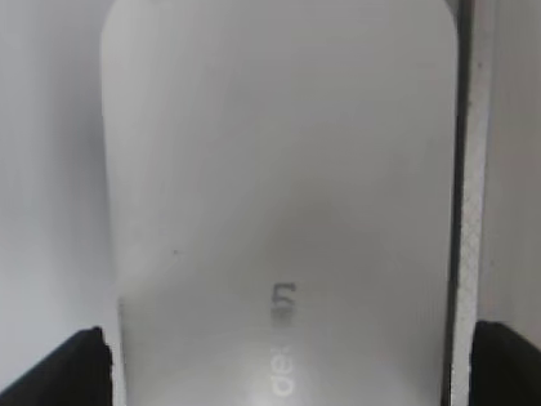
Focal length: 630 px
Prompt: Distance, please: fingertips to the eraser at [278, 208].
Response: roughly 3.2 cm

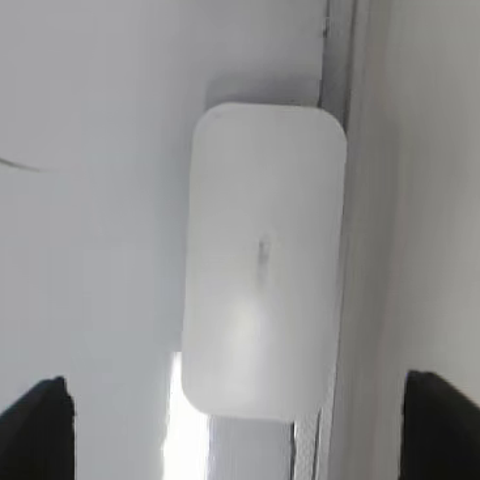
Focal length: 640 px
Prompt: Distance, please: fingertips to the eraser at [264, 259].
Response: roughly 15.7 cm

